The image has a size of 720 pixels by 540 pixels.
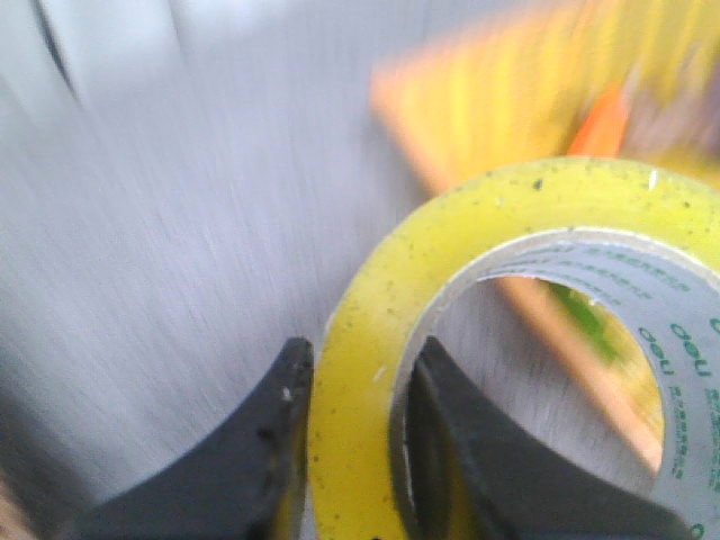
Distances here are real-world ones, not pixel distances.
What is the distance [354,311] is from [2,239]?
0.907 feet

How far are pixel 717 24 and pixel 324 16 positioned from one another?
0.279 metres

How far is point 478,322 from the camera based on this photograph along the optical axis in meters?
0.311

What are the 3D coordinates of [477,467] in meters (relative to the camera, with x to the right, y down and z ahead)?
(0.014, 0.026, 0.066)

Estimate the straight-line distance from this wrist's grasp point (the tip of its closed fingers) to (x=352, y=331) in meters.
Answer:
0.023

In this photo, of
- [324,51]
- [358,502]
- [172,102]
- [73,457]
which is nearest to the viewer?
[358,502]

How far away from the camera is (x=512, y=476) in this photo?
0.210 feet

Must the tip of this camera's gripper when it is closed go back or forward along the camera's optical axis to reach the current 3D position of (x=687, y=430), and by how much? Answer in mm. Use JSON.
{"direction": "forward", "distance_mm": 22}

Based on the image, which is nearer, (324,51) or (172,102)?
(172,102)

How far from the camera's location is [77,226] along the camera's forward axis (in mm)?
311

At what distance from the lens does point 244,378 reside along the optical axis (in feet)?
0.931

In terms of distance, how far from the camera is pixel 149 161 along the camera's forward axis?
0.336 metres

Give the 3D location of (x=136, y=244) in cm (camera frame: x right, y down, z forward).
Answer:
(-12.5, -0.2, 31.0)

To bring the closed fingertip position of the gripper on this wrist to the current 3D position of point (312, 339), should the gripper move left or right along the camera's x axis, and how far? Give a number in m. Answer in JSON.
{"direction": "left", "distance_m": 0.026}

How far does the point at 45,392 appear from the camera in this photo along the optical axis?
0.883 feet

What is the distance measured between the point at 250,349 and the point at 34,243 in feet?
0.432

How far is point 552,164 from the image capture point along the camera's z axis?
10.6 cm

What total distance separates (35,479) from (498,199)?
25.3cm

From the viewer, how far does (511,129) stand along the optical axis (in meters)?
0.360

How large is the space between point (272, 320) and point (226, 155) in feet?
0.367

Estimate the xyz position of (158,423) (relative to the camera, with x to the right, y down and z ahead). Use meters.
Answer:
(-0.097, 0.085, 0.269)

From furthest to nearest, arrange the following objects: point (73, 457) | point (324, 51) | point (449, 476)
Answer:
point (324, 51)
point (73, 457)
point (449, 476)

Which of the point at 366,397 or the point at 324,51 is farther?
the point at 324,51

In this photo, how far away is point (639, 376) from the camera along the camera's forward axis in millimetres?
242

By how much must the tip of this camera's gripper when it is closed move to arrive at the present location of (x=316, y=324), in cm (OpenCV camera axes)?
(-2.4, 0.9, 18.6)

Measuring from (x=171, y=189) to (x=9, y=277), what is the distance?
0.095 m

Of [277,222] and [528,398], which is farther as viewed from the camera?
[277,222]
